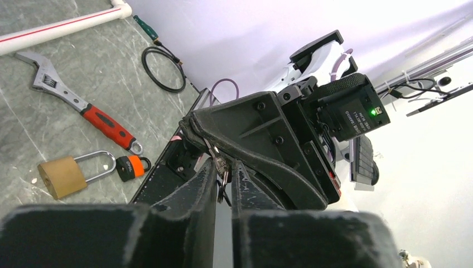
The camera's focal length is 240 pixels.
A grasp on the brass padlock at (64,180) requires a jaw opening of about 1.9 inches.
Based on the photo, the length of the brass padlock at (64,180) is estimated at 4.6 inches.
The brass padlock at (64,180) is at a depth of 13.9 inches.
